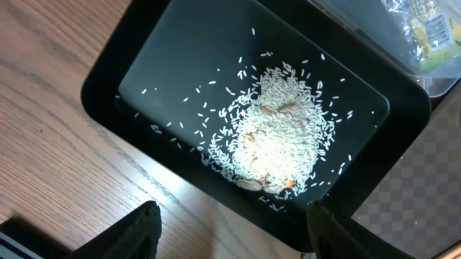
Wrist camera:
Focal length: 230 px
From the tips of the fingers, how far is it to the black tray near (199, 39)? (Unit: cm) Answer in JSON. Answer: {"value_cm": 18.9}
